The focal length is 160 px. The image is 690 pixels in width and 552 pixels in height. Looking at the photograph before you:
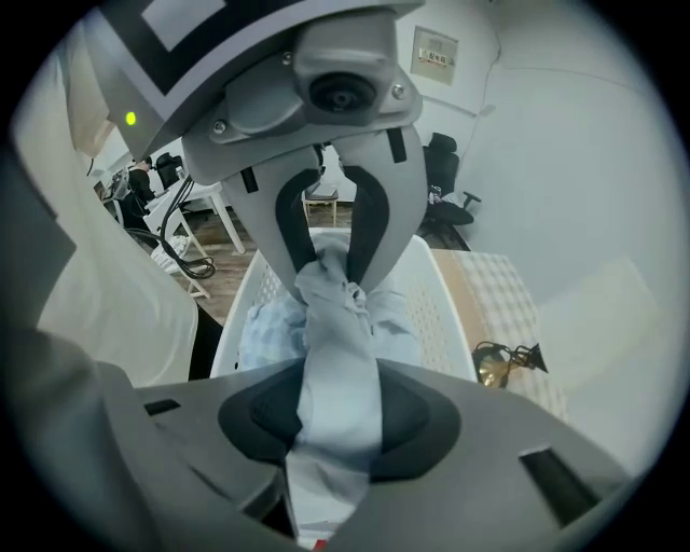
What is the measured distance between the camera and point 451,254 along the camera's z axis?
0.546 meters

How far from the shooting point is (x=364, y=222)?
0.089 meters

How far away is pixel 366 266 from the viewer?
9.6 centimetres

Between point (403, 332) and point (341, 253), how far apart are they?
7.9cm

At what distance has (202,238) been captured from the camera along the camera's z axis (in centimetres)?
170.5

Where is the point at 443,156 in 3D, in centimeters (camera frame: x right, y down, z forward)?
(109.8, -128.3, 138.7)

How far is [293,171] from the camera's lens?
6.1 centimetres

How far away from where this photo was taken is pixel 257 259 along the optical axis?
0.656 feet

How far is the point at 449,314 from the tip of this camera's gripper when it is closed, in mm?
152

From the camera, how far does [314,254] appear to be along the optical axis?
0.346 feet

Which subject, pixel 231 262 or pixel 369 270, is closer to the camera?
pixel 369 270

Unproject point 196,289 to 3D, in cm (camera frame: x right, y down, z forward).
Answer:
(-135.5, 14.4, 120.2)

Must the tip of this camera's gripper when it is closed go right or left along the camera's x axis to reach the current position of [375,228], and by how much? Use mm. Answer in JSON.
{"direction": "right", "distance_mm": 24}

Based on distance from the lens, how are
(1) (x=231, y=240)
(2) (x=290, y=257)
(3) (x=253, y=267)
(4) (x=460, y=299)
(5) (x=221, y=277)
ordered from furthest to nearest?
1. (1) (x=231, y=240)
2. (5) (x=221, y=277)
3. (4) (x=460, y=299)
4. (3) (x=253, y=267)
5. (2) (x=290, y=257)

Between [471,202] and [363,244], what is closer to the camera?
[363,244]

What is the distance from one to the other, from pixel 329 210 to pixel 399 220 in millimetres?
2180

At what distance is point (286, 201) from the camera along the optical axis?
2.78 inches

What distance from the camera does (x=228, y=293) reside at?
1.261m

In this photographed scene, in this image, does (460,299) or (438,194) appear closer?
(460,299)

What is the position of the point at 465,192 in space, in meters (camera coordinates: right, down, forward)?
(1.361, -0.911, 1.456)

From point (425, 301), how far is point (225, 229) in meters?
2.377

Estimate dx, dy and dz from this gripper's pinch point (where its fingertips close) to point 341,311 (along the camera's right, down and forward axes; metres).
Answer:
(0.006, -0.031, -0.011)

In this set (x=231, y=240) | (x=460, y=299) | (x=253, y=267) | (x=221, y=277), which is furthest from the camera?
(x=231, y=240)

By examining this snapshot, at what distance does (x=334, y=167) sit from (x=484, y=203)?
1729 millimetres

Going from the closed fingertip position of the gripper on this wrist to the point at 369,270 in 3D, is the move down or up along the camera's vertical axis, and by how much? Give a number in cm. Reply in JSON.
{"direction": "up", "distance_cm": 5.5}

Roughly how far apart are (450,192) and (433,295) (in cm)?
203.1

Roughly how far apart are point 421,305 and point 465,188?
2.144m
